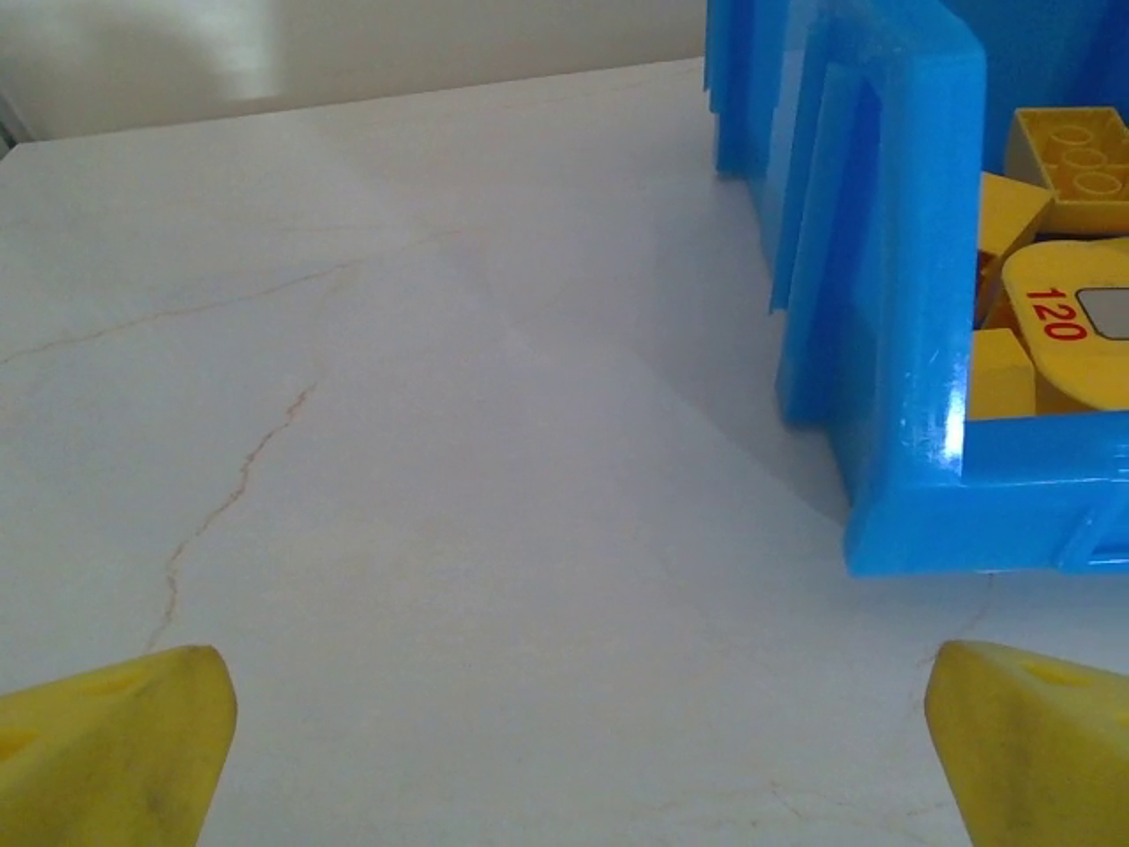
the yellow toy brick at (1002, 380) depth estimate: 16.0 centimeters
